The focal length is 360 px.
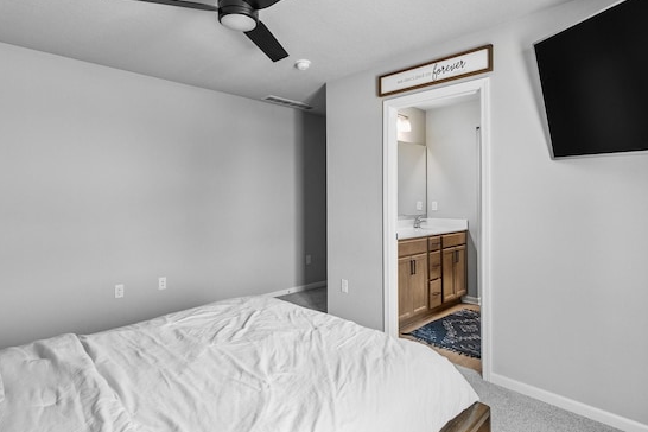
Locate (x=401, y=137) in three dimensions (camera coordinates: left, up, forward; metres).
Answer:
(-0.96, 0.98, 4.59)

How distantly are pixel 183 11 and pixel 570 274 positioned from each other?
2.93 meters

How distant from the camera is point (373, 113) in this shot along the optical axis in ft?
10.9

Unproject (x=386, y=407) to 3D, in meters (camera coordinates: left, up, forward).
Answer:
(-0.21, -0.67, 1.27)

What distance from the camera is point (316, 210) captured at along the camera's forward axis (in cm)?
508

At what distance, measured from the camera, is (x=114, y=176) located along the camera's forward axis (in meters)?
3.25

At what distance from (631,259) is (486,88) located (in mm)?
1378

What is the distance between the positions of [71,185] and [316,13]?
2.44 m

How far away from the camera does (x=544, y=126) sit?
7.76 feet

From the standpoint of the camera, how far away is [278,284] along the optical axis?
15.2 feet

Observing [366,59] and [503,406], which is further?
[366,59]

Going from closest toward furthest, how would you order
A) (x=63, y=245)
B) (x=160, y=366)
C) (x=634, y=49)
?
1. (x=160, y=366)
2. (x=634, y=49)
3. (x=63, y=245)

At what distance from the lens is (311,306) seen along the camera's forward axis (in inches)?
169

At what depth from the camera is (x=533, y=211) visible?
7.98ft

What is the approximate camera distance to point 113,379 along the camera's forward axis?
1311 millimetres

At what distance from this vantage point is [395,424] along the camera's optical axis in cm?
125

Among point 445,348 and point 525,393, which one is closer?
point 525,393

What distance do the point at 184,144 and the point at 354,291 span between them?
2.29m

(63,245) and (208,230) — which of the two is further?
(208,230)

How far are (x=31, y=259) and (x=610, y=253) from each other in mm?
4049

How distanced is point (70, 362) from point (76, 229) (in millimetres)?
2039

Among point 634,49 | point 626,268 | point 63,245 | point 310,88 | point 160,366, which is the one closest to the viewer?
point 160,366

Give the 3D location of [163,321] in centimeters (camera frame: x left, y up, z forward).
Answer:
(90, -59, 198)
